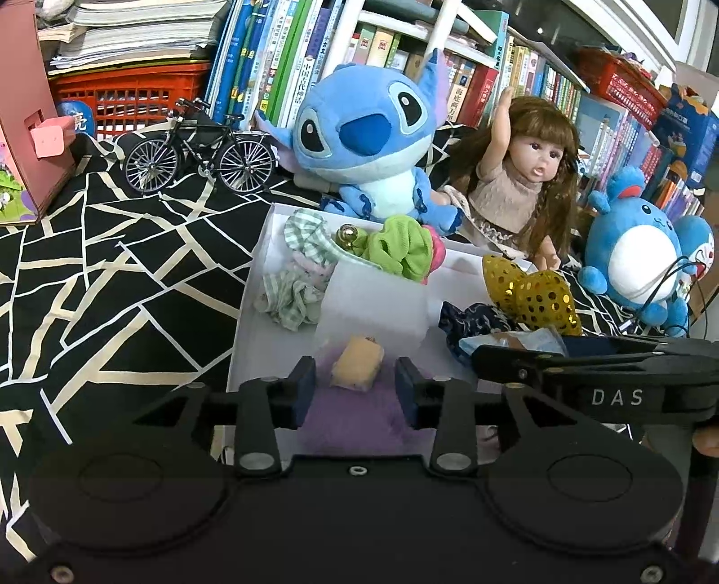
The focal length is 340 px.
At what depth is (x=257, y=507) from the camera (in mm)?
45

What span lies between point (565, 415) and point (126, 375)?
0.696 feet

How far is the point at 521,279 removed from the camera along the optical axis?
10.12 inches

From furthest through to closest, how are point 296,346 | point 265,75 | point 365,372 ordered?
point 265,75 > point 296,346 > point 365,372

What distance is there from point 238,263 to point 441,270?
0.649 feet

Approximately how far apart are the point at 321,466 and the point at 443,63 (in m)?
0.416

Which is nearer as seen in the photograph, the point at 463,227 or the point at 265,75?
the point at 265,75

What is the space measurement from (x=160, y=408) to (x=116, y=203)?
1.036 feet

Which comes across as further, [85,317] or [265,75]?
[265,75]

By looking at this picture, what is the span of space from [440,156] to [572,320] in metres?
0.299

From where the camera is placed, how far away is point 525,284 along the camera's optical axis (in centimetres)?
24.8

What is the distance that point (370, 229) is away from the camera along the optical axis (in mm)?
318

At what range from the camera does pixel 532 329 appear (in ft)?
0.793

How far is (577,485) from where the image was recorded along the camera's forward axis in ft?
0.140

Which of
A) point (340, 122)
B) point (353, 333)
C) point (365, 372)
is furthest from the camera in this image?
point (340, 122)

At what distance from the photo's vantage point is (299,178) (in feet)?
1.300

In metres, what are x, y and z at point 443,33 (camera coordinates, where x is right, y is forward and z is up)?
(0.105, 0.315, 0.304)

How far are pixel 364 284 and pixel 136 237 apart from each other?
0.211m

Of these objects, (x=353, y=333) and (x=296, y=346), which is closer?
(x=353, y=333)

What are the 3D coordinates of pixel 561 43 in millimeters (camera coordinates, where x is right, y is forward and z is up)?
(490, 533, 575)

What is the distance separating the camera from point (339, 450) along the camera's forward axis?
0.480 feet

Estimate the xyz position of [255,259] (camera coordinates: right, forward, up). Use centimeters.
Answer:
(-7.3, 23.1, 1.7)

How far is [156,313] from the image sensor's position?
0.202 metres
